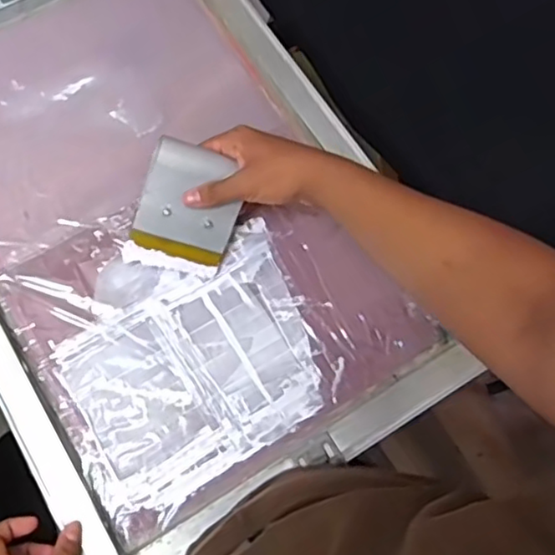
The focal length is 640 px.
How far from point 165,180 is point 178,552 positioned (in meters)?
0.34

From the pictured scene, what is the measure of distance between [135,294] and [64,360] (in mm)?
99

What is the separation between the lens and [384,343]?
70.3 cm

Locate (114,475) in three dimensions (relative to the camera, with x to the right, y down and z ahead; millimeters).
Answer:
(-160, 190, 616)

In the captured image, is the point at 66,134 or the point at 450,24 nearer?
the point at 66,134

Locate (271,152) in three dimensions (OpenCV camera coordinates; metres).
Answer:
(-0.009, -0.119, 0.612)

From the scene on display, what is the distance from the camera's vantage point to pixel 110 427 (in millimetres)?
626

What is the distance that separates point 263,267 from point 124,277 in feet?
0.49

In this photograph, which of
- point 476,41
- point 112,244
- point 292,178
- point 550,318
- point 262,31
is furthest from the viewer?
point 476,41

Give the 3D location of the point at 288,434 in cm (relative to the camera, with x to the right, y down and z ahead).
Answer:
(0.6, 15.5, 66.0)

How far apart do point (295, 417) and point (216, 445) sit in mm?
84

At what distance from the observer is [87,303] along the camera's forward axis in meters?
0.65

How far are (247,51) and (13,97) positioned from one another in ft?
0.93

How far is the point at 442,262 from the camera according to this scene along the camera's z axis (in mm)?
506

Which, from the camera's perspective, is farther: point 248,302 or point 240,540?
point 248,302

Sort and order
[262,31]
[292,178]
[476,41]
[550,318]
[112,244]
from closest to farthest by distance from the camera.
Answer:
[550,318], [292,178], [112,244], [262,31], [476,41]

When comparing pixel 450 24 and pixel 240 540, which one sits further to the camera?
pixel 450 24

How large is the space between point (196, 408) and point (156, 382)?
0.157 feet

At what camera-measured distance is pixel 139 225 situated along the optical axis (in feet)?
2.05

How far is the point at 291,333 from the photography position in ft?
2.25

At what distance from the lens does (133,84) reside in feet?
2.37

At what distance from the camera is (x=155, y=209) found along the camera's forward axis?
62.5cm

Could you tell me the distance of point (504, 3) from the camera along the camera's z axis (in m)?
0.96
